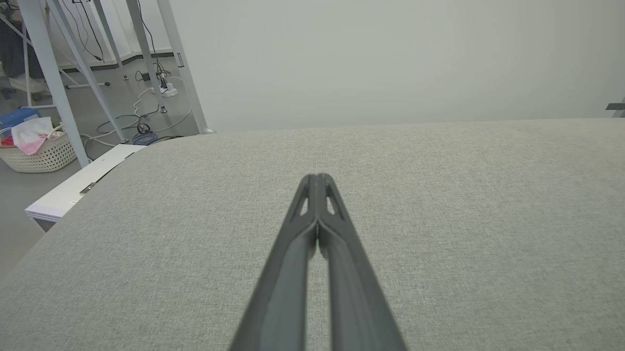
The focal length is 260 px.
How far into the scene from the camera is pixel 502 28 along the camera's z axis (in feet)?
1.87

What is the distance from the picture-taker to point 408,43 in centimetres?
59.4

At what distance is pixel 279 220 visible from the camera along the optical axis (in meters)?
0.28

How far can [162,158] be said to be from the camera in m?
0.42

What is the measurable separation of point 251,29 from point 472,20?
1.663 ft

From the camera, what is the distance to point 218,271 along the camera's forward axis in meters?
0.24

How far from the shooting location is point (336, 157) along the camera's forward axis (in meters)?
0.37

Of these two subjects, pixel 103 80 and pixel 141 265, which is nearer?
pixel 141 265

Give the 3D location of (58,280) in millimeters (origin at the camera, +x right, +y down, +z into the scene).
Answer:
(-256, 107, 243)

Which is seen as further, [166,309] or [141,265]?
[141,265]

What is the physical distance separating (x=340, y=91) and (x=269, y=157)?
14.74 inches

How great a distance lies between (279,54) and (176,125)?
1050 mm

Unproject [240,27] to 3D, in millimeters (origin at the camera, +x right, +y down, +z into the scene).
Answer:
(-168, -349, 576)

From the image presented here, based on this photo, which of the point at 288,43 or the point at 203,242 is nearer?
the point at 203,242

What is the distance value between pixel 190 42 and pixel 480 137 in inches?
25.73

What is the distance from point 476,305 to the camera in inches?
8.11

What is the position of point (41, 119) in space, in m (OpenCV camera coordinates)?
(-1.265, -0.260, 1.099)

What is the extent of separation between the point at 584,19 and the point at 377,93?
0.50 m

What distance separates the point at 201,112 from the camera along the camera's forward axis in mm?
720

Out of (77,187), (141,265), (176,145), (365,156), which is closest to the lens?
(141,265)

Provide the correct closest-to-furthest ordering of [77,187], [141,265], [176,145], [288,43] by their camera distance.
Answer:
[141,265]
[176,145]
[288,43]
[77,187]

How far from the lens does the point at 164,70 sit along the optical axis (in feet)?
6.99
